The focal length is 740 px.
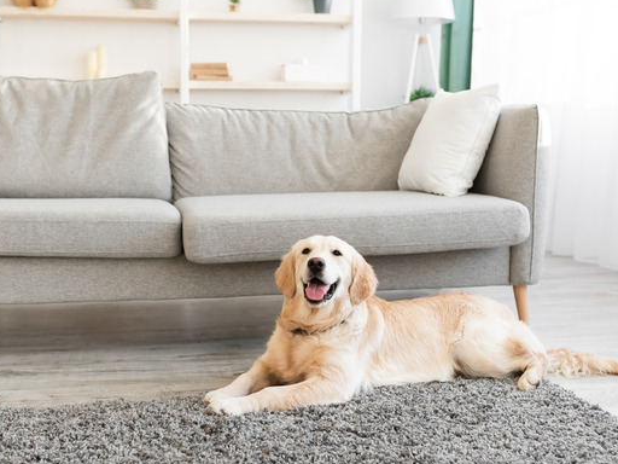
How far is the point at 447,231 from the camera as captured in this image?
2381 mm

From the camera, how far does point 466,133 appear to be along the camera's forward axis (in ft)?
8.92

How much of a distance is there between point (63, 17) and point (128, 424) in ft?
12.4

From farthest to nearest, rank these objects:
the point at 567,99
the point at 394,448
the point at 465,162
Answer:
1. the point at 567,99
2. the point at 465,162
3. the point at 394,448

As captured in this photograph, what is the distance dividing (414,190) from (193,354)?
107 cm

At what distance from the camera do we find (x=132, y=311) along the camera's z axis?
293 centimetres

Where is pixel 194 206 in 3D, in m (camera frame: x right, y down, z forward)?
(-0.37, -0.09, 2.40)

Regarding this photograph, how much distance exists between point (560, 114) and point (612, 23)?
2.08ft

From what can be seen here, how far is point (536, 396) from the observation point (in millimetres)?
1900

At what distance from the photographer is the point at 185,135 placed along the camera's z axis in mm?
2920

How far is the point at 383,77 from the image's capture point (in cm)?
587

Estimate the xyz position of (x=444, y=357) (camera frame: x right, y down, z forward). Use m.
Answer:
(0.38, 0.35, 2.07)

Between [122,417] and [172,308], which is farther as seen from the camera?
[172,308]

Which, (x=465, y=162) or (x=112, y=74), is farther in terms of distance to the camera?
(x=112, y=74)

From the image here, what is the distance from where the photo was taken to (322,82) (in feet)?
16.7

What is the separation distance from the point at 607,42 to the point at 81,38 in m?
3.29

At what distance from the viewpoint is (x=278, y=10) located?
530 centimetres

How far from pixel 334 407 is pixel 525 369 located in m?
0.61

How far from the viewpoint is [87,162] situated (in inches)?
107

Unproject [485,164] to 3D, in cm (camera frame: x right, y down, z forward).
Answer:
(66, -25, 280)

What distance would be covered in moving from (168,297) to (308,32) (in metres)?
3.50

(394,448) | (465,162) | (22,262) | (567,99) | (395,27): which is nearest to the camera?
(394,448)

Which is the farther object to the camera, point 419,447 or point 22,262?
point 22,262
